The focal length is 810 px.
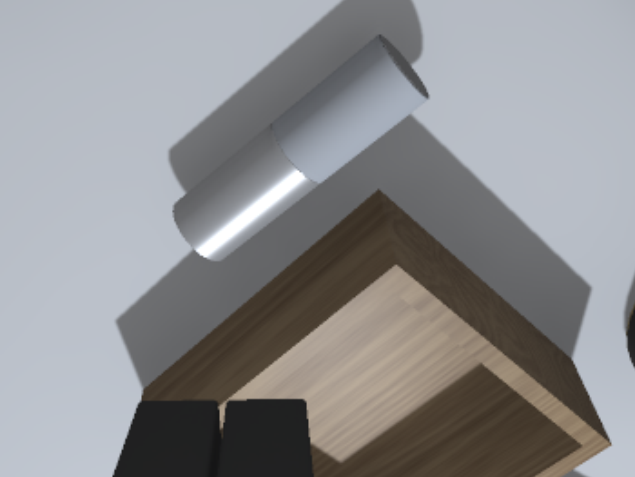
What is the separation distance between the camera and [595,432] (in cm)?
21.4

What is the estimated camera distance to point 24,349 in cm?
23.1

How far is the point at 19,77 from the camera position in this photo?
186 mm

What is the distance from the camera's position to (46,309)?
22.4 cm

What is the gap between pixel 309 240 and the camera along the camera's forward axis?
0.21 meters

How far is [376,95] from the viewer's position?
0.17 m

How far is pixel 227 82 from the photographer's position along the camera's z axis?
0.621ft

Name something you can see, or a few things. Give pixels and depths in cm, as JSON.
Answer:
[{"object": "tray", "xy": [398, 392], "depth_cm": 24.4}, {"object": "battery", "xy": [300, 149], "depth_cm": 18.0}]
